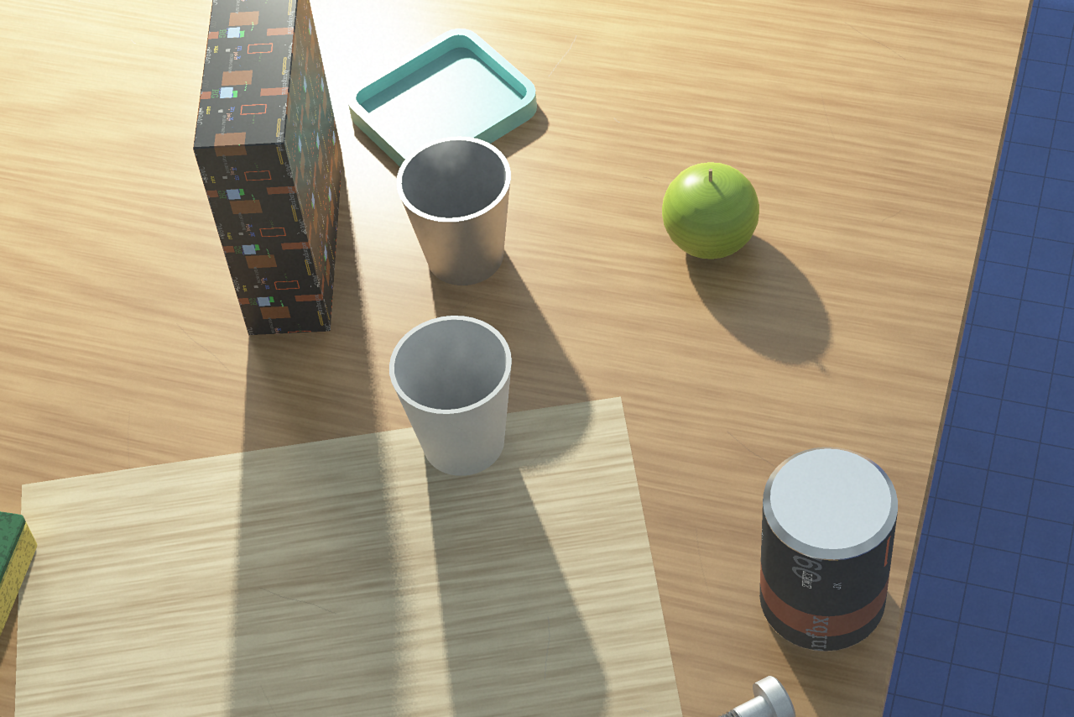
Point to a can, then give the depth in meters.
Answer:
(826, 547), 1.097 meters

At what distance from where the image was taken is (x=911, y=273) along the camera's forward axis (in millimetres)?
1349

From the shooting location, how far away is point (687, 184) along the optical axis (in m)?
1.33

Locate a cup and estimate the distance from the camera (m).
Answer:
(451, 380), 1.283 m

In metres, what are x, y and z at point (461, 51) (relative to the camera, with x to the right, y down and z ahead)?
(-0.056, -0.227, 1.502)

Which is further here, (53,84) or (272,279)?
(53,84)

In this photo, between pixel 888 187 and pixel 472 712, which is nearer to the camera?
pixel 472 712

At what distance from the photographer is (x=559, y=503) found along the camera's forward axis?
1.26 metres

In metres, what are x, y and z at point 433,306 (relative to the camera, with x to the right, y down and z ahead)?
(-0.070, -0.035, 1.360)

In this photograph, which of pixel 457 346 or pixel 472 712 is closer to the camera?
pixel 472 712

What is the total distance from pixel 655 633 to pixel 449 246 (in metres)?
0.30

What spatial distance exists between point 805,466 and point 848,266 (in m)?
0.26

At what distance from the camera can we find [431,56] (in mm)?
1495

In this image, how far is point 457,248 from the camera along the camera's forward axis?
4.361 ft

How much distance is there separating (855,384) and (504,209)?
10.00 inches

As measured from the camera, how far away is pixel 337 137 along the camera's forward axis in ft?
4.69

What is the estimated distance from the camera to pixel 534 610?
1213 mm

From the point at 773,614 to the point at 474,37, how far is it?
1.738 feet

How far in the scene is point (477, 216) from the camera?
130.2 cm
